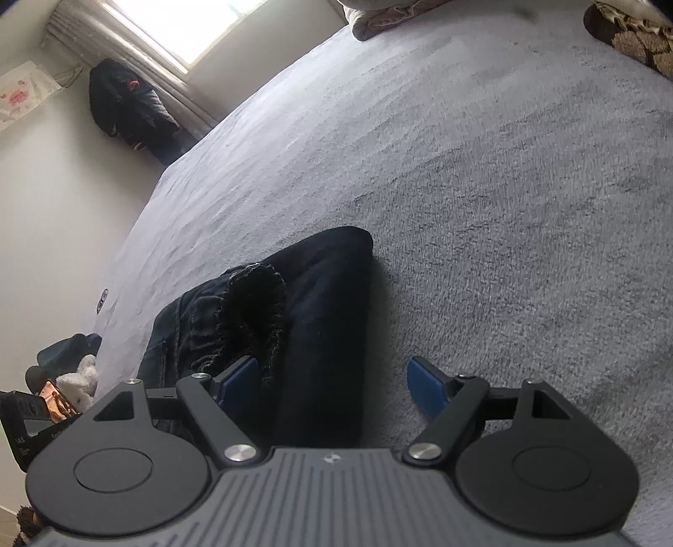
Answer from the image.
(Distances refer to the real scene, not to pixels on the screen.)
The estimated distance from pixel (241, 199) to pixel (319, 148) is 6.2 in.
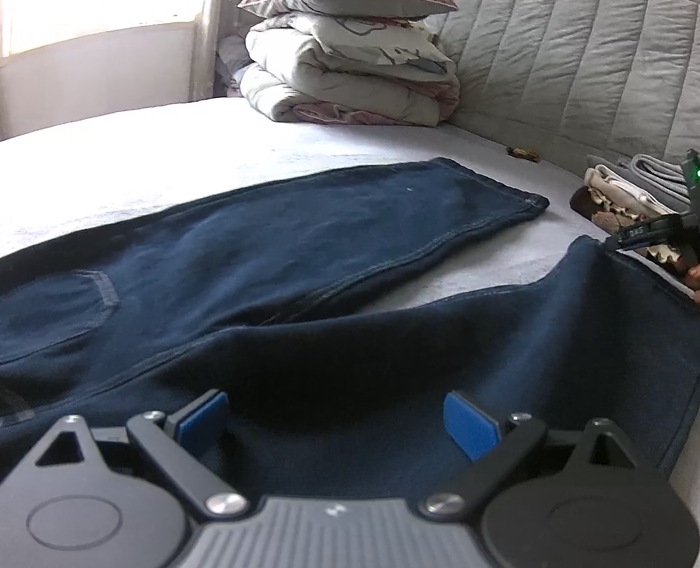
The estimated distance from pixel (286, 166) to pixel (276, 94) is 18.8 in.
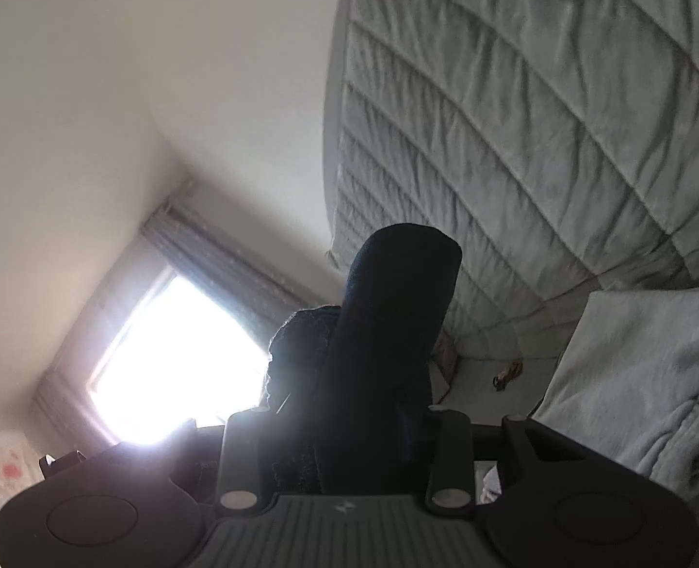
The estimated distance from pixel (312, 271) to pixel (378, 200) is 69.6 in.
